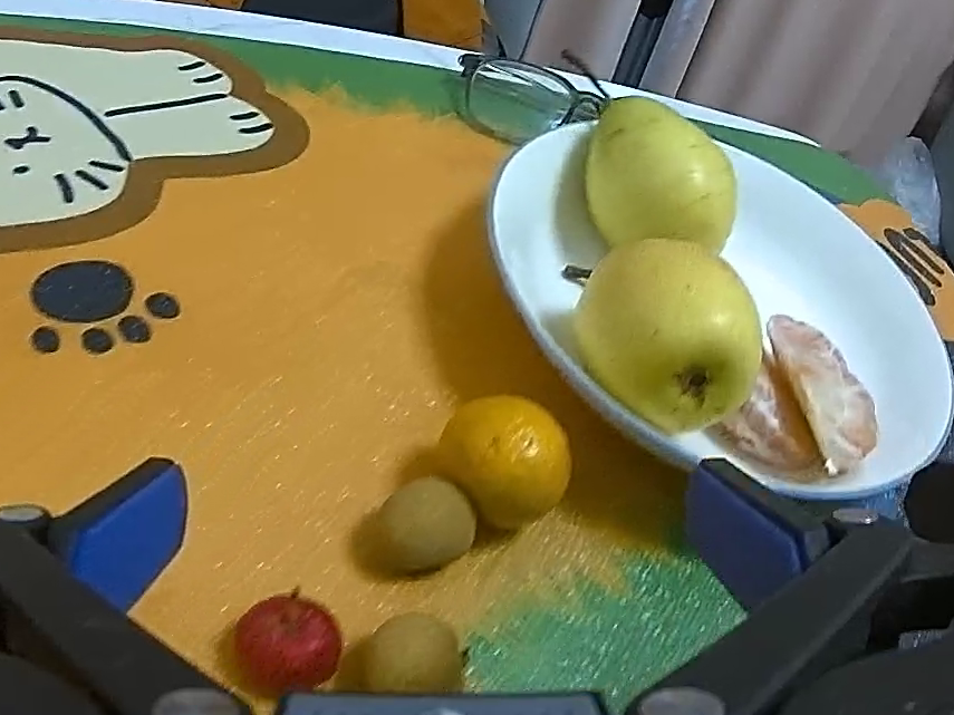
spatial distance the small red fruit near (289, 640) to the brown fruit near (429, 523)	5.2 cm
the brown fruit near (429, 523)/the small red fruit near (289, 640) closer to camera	the small red fruit
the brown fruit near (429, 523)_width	2.7 cm
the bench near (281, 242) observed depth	32.0 cm
